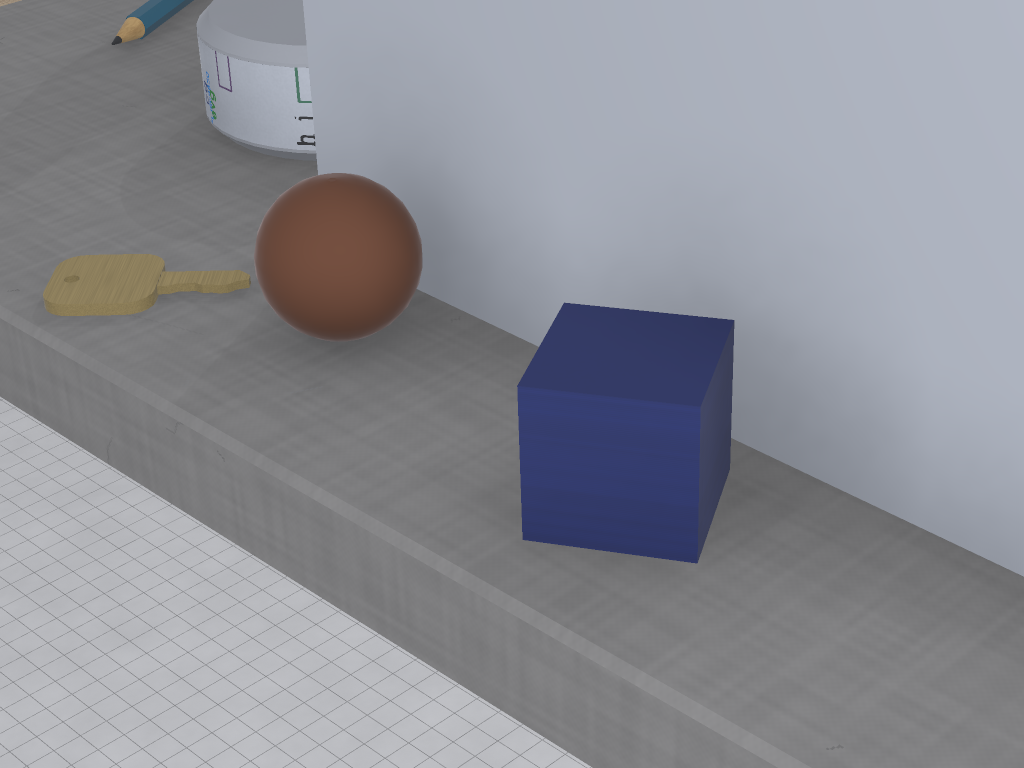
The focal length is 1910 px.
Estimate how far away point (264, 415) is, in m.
0.428
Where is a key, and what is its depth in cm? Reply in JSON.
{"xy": [126, 284], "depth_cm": 48.1}
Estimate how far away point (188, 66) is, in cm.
62.8
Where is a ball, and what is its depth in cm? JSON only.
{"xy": [338, 257], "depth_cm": 43.3}
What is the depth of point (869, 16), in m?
0.345
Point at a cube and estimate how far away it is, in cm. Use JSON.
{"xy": [626, 431], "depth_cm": 36.3}
